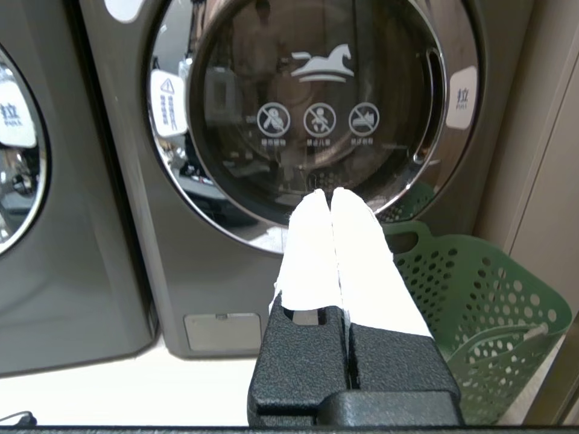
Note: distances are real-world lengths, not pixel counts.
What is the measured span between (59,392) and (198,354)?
0.30 metres

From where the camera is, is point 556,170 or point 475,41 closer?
point 475,41

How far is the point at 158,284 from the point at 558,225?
810 mm

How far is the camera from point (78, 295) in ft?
2.58

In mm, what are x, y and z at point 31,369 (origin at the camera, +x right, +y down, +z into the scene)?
(-566, 335, 858)

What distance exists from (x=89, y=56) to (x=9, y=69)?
4.29 inches

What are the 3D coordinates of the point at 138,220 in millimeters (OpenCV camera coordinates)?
(-275, 6, 716)

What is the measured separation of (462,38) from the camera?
23.32 inches

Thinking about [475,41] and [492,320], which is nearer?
[475,41]

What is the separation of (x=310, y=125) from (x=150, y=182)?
0.28 meters

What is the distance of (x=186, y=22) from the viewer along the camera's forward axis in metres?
0.54

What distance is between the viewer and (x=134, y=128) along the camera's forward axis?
617 mm

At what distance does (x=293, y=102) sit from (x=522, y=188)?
468mm

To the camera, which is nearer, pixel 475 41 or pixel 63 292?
pixel 475 41

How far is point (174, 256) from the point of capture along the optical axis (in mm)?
744

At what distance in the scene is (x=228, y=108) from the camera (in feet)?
2.00

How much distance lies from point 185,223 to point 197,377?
37.7cm

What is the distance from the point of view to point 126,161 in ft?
2.16

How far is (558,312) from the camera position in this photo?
64.9cm

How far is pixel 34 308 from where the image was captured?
0.78 meters

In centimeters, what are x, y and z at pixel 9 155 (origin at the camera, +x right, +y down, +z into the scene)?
(-44.5, -9.7, 62.5)
